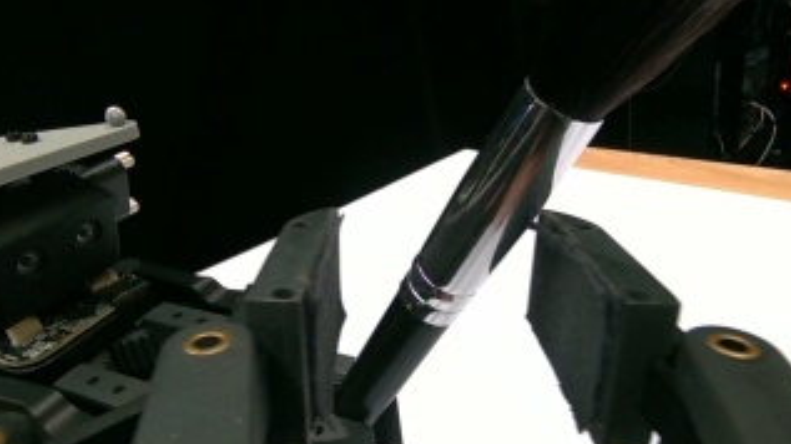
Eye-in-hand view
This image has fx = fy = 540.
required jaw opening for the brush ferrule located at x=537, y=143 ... 1.2 cm
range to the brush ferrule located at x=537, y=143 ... 7.6 cm
